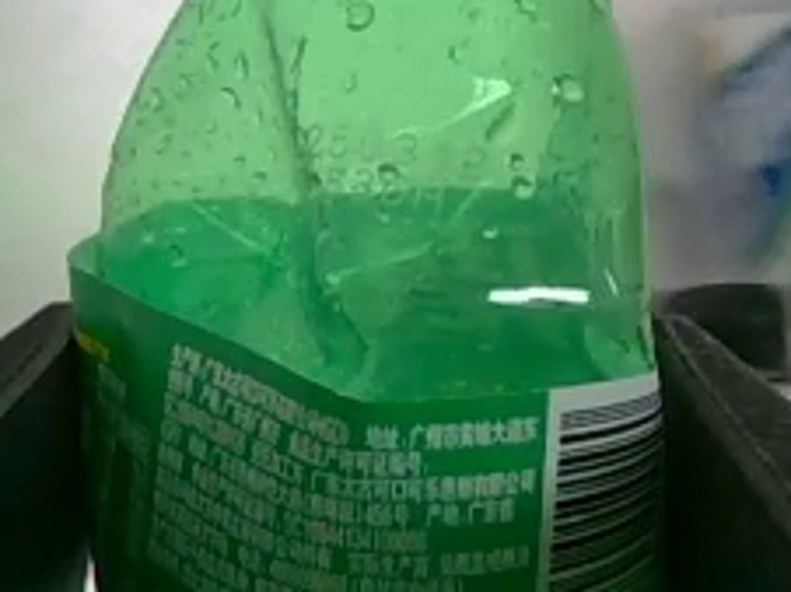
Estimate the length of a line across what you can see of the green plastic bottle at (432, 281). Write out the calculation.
Real size ≈ 5.1 cm
Opposite edges: (75, 291), (642, 276)
Size in pixels = √((642 − 75)² + (291 − 276)²) = 567 px
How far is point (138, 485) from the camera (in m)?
0.118
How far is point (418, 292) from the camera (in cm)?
10.9
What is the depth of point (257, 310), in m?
0.110
